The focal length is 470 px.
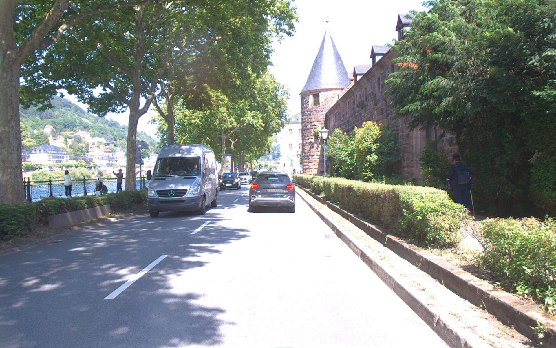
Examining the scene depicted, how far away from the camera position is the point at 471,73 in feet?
42.3

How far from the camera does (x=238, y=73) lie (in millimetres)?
36806

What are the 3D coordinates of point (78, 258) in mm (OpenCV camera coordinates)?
(-3868, 1575, 8850)

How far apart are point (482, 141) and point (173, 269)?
10206 mm

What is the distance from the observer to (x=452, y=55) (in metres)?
12.1

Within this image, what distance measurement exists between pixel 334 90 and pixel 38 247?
5465 centimetres

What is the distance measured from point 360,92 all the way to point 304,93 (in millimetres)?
23444

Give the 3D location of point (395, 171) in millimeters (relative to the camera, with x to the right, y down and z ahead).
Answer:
(7448, 30, 30873)

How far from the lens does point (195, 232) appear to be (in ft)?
39.0

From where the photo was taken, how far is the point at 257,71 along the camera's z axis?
32.5 m

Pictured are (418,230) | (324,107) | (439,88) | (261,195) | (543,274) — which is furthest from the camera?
(324,107)

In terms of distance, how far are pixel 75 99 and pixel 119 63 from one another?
6.12 metres

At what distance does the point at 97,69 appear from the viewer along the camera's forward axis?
27.2m

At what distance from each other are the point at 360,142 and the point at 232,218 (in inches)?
653

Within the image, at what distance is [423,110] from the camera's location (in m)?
14.5

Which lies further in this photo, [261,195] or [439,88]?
[261,195]

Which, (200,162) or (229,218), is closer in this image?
(229,218)

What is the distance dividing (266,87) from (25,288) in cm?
5537

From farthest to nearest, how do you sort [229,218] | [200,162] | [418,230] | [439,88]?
[200,162] > [229,218] > [439,88] > [418,230]

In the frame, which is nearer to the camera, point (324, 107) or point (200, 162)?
point (200, 162)

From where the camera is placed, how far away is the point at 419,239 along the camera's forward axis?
8187 mm

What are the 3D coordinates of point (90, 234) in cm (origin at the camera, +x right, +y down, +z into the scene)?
(-517, 162, 1256)

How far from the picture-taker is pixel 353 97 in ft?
147
